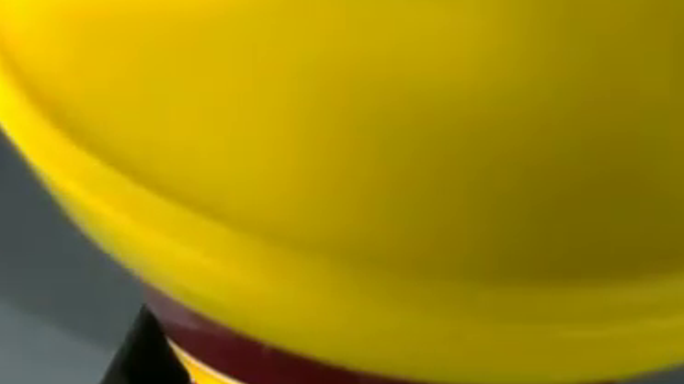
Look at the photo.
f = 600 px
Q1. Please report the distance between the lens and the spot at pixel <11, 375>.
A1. ~22.6 centimetres.

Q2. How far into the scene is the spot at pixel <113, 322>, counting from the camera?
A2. ~24.5 centimetres.

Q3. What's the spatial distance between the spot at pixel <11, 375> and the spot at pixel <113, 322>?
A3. ~4.4 centimetres.

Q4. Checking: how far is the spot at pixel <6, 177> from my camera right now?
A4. ~28.0 centimetres.

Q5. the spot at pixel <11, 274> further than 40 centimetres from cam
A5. No.

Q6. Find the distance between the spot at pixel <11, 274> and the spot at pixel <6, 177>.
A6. ~5.5 centimetres.

